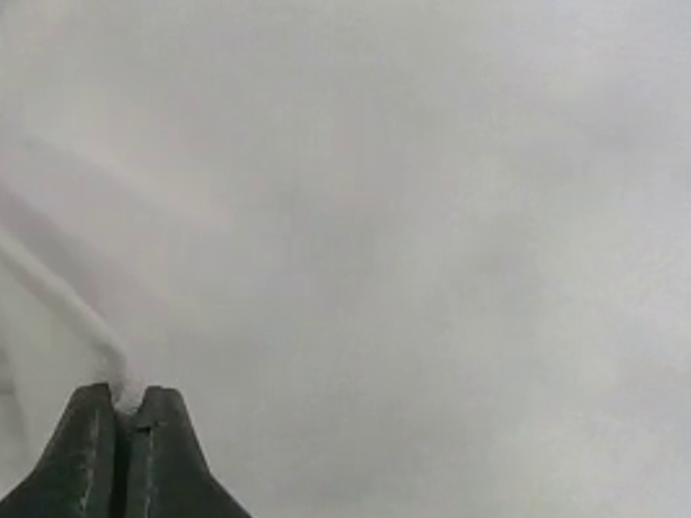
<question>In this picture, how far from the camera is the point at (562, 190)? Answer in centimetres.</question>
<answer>17.4cm.</answer>
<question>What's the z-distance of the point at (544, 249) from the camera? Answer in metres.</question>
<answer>0.178m.</answer>
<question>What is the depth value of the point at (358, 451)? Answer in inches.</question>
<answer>7.3in.</answer>
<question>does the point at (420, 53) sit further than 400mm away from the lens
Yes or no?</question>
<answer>No.</answer>
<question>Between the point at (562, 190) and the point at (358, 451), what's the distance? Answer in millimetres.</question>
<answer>58mm.</answer>
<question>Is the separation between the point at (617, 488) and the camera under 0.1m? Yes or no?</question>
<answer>No.</answer>
